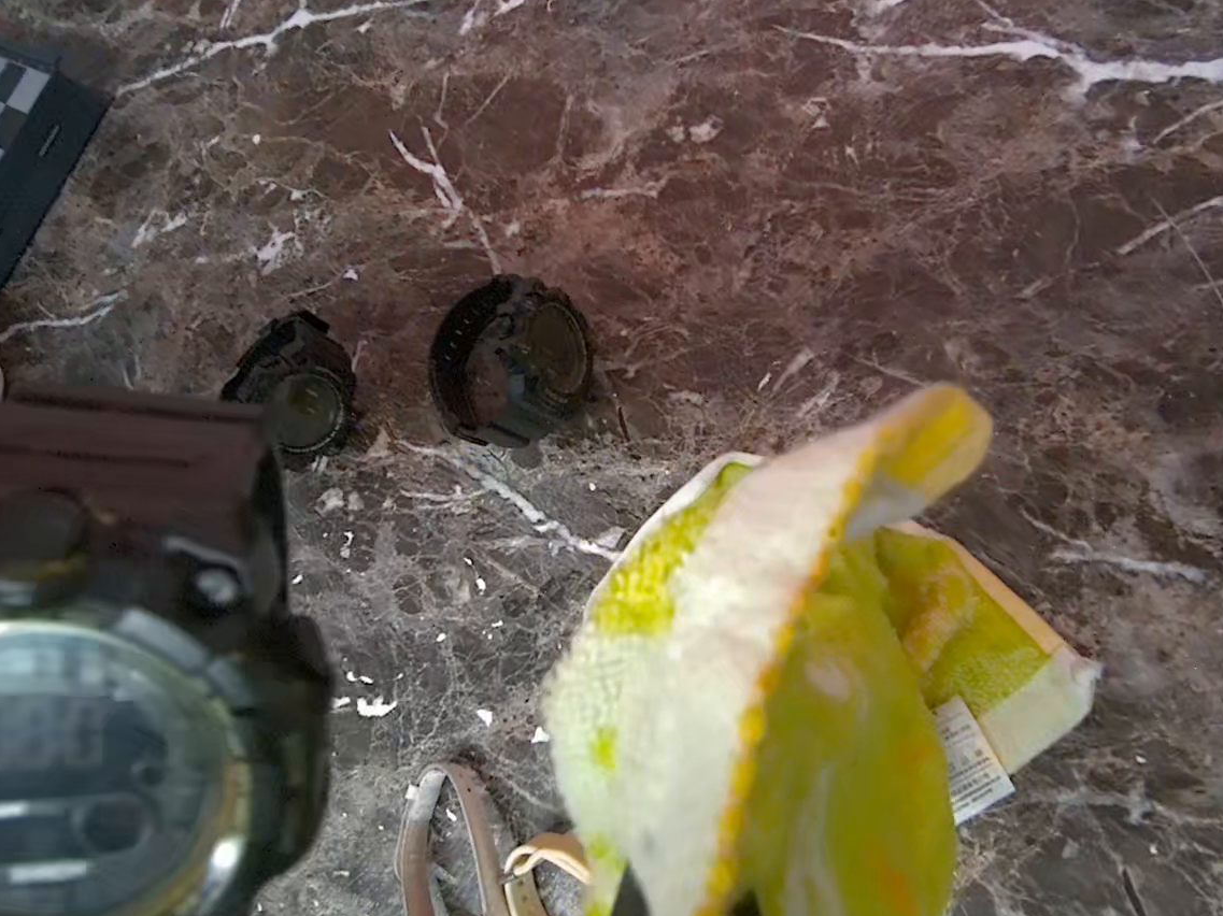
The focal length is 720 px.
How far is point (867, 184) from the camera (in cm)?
32.7
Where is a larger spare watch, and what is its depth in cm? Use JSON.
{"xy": [513, 361], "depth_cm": 30.2}
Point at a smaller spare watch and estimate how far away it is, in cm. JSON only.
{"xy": [292, 388], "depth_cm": 34.6}
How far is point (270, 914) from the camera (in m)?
0.321
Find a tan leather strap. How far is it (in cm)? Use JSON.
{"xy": [450, 861], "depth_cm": 30.4}
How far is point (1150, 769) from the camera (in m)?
0.243
